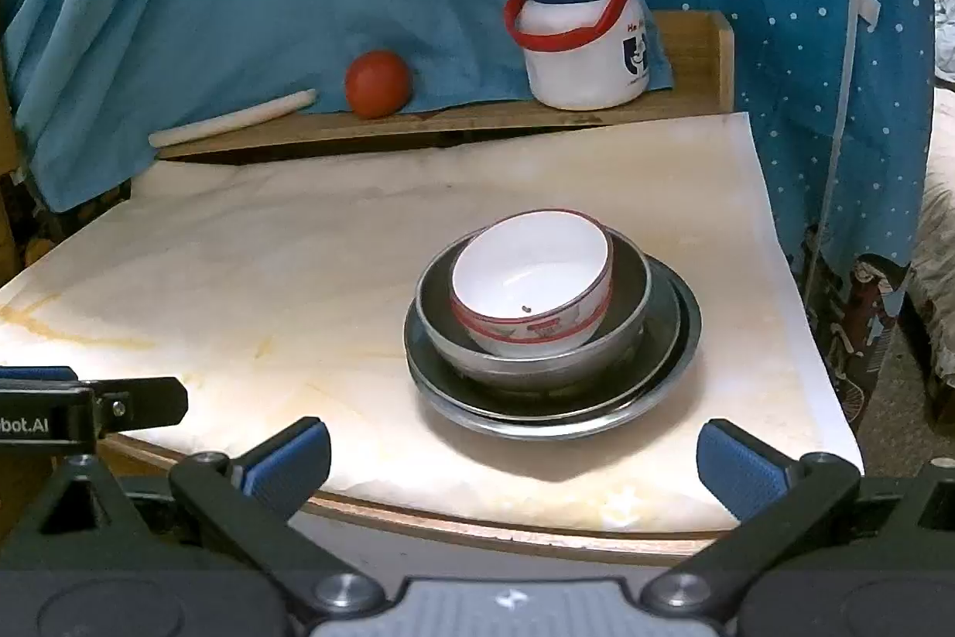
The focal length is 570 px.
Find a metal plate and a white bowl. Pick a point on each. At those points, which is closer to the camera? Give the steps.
Metal plate: pixel (616, 416), depth ≈ 24.7 cm
White bowl: pixel (530, 282), depth ≈ 27.6 cm
Compare the depths: 24.7 < 27.6
Answer: metal plate
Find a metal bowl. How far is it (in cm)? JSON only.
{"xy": [621, 328], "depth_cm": 25.3}
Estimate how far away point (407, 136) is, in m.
0.57
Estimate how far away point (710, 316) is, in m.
0.33
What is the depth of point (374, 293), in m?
0.40
